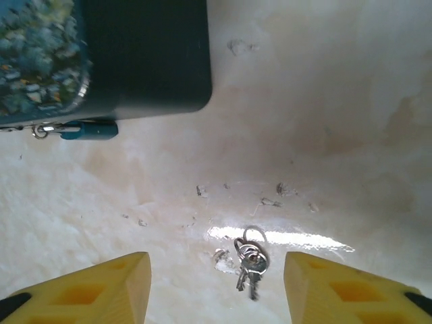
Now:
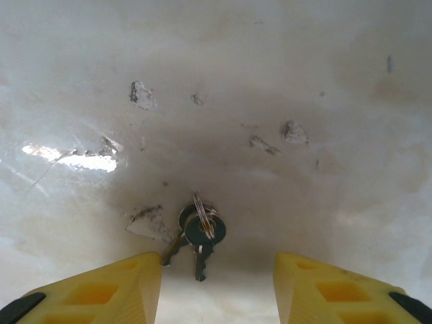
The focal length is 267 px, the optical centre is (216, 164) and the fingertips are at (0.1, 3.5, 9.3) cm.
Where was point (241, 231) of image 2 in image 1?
[278, 261]
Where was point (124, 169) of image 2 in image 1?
[205, 231]
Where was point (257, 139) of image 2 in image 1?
[265, 199]
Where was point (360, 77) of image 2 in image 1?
[312, 145]
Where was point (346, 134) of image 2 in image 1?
[321, 181]
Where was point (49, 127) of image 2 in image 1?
[171, 216]
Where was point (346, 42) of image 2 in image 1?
[292, 129]
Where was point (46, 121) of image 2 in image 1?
[170, 214]
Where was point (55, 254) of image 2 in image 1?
[186, 286]
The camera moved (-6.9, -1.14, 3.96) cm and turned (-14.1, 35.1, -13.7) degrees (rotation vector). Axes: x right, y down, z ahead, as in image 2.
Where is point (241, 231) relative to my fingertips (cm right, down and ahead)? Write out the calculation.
In image 1: (278, 261)
Lens distortion: small
Corrected for the turn = (278, 261) rotated by (14.1, -35.1, 13.7) degrees = (92, 186)
Shift in x = 92 - 241 = -149 px
Pixels from centre = 92 - 216 = -124 px
Depth = (focal length · move right - pixels from centre · move ahead) / shift = (267 · (-6.9) - (-124) · 3.96) / (-149) = (-1842.3 - (-491.04)) / (-149) = -1351.26 / (-149) = 9.1 cm
Right of the camera = (x - centre x) · depth / focal length = (241 - 216) · 9.1 / 267 = 0.9 cm
Down from the camera = (y - centre y) · depth / focal length = (231 - 164) · 9.1 / 267 = 2.3 cm
From the fingertips = (right, down, depth) - fingertips = (0.9, 2.3, 9.1) - (0.1, 3.5, 9.3) = (0.8, -1.2, -0.2) cm
Between the fingers? maybe
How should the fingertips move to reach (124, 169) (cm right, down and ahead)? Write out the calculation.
In image 1: (205, 231)
Lens distortion: small
Corrected for the turn = (205, 231) rotated by (14.1, -35.1, 13.7) degrees = (3, 142)
Shift in x = 3 - 124 = -121 px
Pixels from centre = 3 - 216 = -213 px
Depth = (focal length · move right - pixels from centre · move ahead) / shift = (267 · (-6.9) - (-213) · 3.96) / (-121) = (-1842.3 - (-843.48)) / (-121) = -998.82 / (-121) = 8.3 cm
Right of the camera = (x - centre x) · depth / focal length = (124 - 216) · 8.3 / 267 = -2.9 cm
Down from the camera = (y - centre y) · depth / focal length = (169 - 164) · 8.3 / 267 = 0.2 cm
From the fingertips = (right, down, depth) - fingertips = (-2.9, 0.2, 8.3) - (0.1, 3.5, 9.3) = (-3.0, -3.3, -1.0) cm
Between the fingers? no
